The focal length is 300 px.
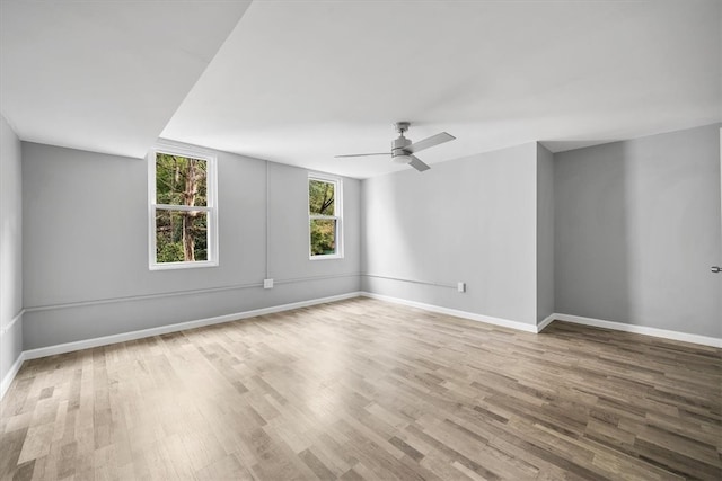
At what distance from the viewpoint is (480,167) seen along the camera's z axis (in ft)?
14.5

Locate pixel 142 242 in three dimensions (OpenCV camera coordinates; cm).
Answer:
(-271, 3, 367)

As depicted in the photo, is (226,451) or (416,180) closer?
(226,451)

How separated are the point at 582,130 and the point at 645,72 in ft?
4.36

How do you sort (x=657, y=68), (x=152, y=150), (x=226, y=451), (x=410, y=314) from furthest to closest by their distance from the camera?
(x=410, y=314)
(x=152, y=150)
(x=657, y=68)
(x=226, y=451)

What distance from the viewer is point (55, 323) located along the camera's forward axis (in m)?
3.17

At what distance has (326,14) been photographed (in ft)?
5.27

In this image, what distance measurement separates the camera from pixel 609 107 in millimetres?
2830

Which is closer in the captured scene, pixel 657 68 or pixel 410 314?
pixel 657 68

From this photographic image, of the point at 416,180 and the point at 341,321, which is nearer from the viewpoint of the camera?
the point at 341,321

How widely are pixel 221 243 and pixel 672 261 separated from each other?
5838 mm

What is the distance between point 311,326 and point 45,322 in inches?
112

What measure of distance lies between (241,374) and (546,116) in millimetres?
3902

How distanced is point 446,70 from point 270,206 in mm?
3492

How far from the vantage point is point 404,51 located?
1943mm

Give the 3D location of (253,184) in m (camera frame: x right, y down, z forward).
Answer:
(-1.70, -0.89, 4.66)

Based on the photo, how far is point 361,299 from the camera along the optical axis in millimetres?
6004

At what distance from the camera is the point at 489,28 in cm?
173

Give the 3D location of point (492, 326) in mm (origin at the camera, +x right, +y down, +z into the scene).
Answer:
(1850, 1207, 4164)

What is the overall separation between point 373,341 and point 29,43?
3.53 meters

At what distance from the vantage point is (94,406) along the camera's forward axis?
2.18 m

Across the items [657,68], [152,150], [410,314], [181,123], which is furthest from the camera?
[410,314]

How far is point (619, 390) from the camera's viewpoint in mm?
2373
